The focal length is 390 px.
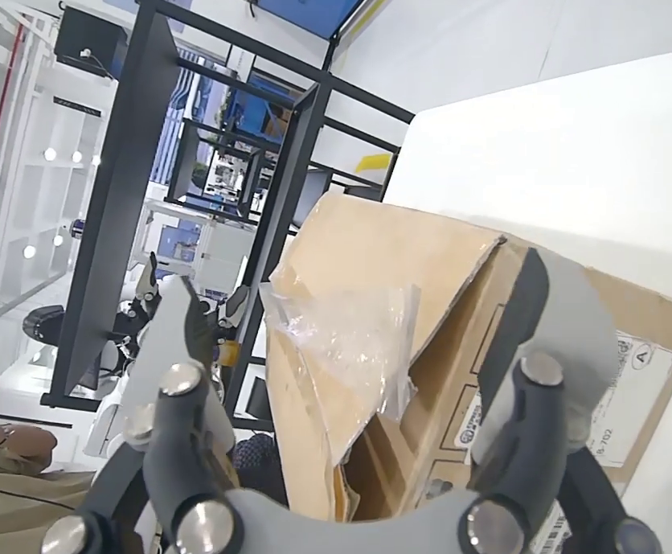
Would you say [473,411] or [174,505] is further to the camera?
[473,411]

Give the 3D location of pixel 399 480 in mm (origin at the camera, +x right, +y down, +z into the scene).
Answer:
(30, 96, 186)

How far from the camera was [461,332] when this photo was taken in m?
0.162

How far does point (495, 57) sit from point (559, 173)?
1.440 meters

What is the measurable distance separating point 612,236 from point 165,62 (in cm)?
92.6

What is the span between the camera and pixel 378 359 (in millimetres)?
191

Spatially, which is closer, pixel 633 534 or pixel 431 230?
pixel 633 534

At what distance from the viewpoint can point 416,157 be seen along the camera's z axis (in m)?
0.612

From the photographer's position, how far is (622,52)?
0.923 m

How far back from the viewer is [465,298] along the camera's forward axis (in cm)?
16.4

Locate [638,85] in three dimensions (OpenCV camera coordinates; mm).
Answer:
(231, -144, 261)

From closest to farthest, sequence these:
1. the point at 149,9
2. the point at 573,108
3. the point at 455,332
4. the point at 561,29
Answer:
1. the point at 455,332
2. the point at 573,108
3. the point at 149,9
4. the point at 561,29

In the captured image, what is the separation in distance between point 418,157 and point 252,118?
3.207 meters

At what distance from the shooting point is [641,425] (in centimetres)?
20.9

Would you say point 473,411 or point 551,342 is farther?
point 473,411

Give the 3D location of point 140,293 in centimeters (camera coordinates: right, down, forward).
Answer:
(-21.9, 2.2, 46.1)

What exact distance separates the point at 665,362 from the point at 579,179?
0.533 ft

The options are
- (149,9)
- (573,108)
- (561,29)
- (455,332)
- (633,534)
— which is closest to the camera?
(633,534)

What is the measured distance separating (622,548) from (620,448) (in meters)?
0.191

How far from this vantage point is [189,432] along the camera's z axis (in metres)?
0.077

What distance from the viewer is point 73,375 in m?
0.836

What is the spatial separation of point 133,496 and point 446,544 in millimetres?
58

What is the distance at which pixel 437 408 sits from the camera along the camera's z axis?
0.561 ft
